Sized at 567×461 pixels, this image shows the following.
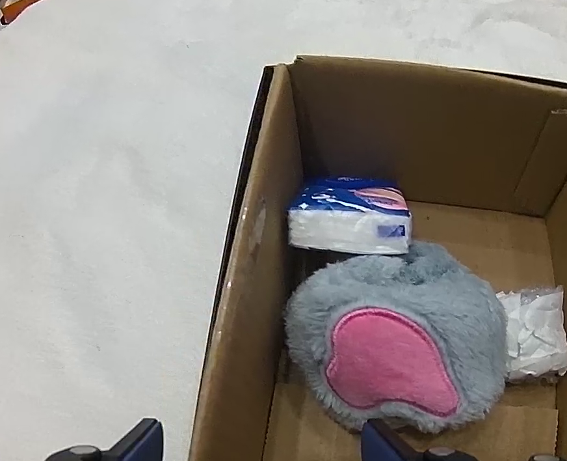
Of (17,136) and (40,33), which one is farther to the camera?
(40,33)

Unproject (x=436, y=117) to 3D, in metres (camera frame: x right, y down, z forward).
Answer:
(0.072, -0.055, 0.218)

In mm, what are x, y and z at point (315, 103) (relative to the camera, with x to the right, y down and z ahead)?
(15, -61, 225)

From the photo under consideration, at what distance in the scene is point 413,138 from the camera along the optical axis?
0.232m

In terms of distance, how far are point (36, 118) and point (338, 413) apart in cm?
37.3

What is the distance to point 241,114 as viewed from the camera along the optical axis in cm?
34.5

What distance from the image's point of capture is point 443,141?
230 millimetres

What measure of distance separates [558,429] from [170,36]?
43.1cm

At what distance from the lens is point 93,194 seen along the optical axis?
32.8cm

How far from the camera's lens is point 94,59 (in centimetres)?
43.0

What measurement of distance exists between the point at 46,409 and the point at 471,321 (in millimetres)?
232

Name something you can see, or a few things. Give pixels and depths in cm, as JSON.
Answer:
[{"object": "grey-pink plush", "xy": [393, 343], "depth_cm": 16.2}, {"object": "tissue pack", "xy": [352, 217], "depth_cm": 20.0}, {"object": "white packet", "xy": [533, 335], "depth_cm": 19.2}]

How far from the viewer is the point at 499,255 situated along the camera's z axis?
9.70 inches

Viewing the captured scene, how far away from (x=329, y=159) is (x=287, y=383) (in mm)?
116

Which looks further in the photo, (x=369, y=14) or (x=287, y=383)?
(x=369, y=14)

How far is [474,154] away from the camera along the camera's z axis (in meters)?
0.231

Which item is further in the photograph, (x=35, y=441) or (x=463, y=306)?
(x=35, y=441)

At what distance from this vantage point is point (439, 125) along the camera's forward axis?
0.726 ft
